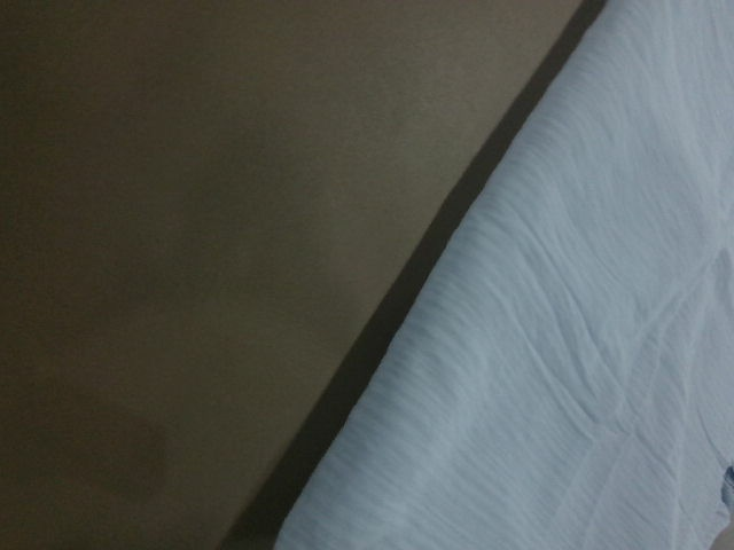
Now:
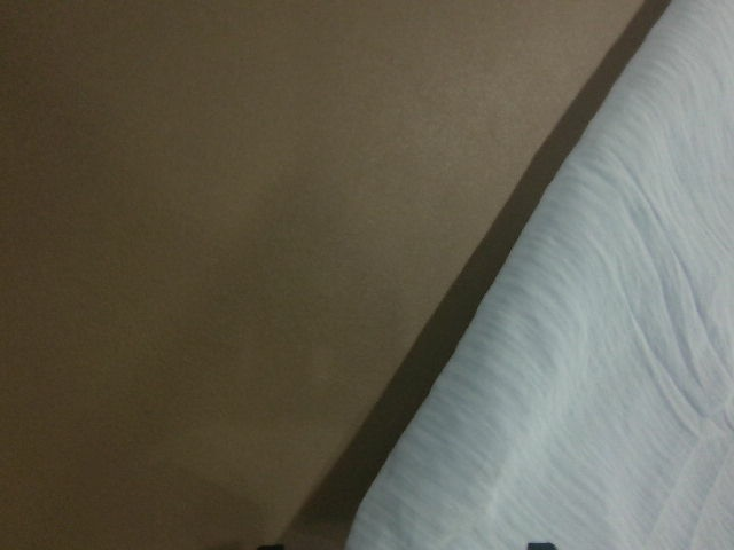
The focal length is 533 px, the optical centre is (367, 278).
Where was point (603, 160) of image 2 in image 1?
[501, 212]
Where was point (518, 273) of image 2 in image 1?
[423, 317]
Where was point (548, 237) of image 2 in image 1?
[450, 285]
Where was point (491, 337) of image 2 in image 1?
[398, 375]
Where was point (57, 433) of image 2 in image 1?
out of view
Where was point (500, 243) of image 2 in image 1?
[409, 289]
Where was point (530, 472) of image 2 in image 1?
[437, 484]
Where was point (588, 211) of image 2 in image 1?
[486, 259]
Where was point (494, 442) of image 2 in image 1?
[400, 465]
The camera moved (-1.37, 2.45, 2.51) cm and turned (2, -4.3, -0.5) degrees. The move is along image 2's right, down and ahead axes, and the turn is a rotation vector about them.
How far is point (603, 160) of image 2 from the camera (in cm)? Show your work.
Same point in image 1: (501, 212)
Lens distortion: small
Without the rotation = (501, 212) rotated by (-2, 4.3, 0.5) degrees = (544, 231)
Shift in y = 231 - 160 = 71 px
Pixels from centre = 231 - 278 = -47 px
Depth = (focal length × move down - pixels from centre × move ahead) / shift = (533 × 2.45 - (-47) × 2.51) / 71 = (1305.85 - (-117.97)) / 71 = 1423.82 / 71 = 20.1 cm
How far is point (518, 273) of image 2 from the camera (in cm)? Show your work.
Same point in image 1: (423, 317)
Lens distortion: small
Without the rotation = (423, 317) rotated by (-2, 4.3, 0.5) degrees = (464, 337)
Shift in y = 337 - 273 = 64 px
Pixels from centre = 337 - 278 = 59 px
Depth = (focal length × move down - pixels from centre × move ahead) / shift = (533 × 2.45 - 59 × 2.51) / 64 = (1305.85 - 148.09) / 64 = 1157.76 / 64 = 18.1 cm
